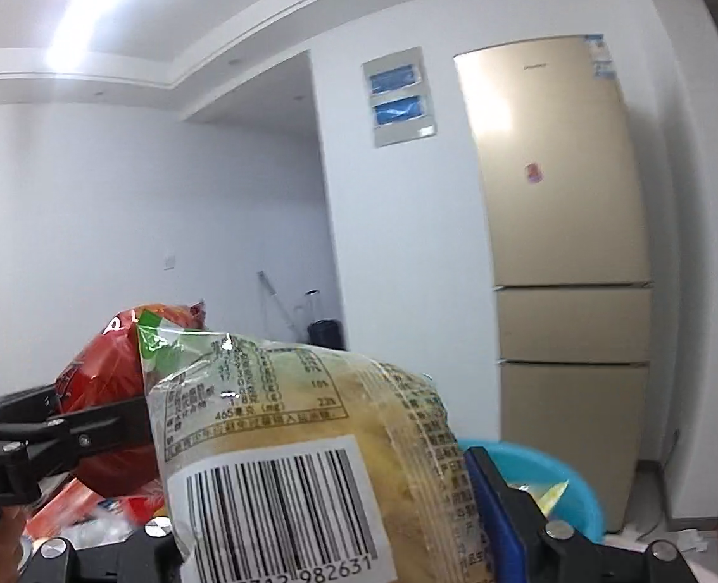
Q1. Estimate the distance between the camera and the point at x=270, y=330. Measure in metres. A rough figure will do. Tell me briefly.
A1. Somewhere near 3.4m.

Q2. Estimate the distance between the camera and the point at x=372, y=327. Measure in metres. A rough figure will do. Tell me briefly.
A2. Somewhere near 2.1m.

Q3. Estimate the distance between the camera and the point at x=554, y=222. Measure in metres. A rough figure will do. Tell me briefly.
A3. Somewhere near 1.1m.

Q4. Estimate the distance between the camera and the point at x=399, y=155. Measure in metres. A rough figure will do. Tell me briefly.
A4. Somewhere near 1.8m.

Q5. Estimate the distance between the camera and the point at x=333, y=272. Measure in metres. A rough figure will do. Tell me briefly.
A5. Somewhere near 4.0m.

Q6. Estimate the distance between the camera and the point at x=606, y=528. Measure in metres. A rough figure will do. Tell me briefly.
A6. Somewhere near 1.0m.

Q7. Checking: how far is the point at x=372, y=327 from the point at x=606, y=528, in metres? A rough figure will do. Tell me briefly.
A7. Around 1.5m, point to point.

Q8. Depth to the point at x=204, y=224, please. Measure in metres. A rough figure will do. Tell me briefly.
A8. About 2.8m.

